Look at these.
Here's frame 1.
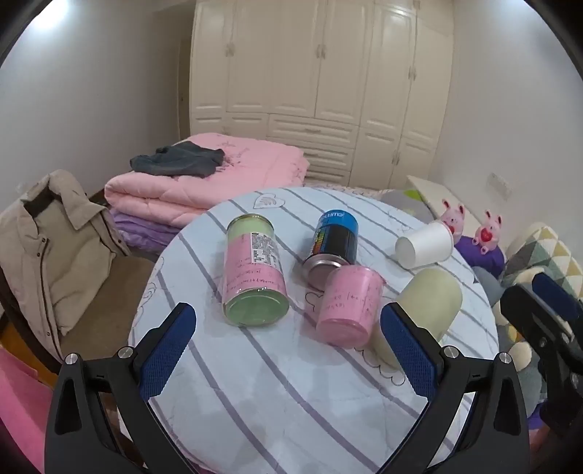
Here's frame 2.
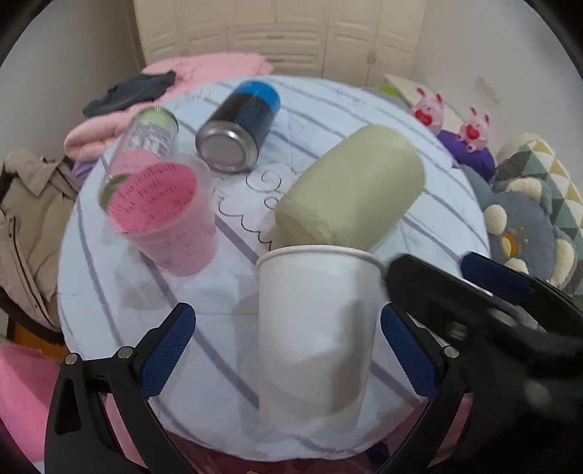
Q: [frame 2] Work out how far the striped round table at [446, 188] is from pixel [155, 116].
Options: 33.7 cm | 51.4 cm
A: 33.7 cm
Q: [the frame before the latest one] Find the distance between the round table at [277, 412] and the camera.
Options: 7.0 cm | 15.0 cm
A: 15.0 cm
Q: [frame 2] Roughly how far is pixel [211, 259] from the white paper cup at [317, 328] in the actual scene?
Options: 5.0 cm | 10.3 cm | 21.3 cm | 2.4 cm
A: 10.3 cm
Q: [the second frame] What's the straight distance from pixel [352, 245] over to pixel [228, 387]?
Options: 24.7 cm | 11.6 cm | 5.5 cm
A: 11.6 cm
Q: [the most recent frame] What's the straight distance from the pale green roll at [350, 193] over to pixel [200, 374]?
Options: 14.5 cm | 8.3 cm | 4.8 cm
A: 14.5 cm
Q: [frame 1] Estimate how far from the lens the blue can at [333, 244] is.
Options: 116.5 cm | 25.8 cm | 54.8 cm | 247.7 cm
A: 25.8 cm
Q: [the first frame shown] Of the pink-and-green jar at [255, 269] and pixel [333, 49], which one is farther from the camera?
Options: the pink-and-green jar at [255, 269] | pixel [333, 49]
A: pixel [333, 49]
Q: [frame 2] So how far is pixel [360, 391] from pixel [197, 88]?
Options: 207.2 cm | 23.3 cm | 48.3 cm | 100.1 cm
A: 48.3 cm
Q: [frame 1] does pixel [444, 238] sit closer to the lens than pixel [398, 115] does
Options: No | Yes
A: Yes
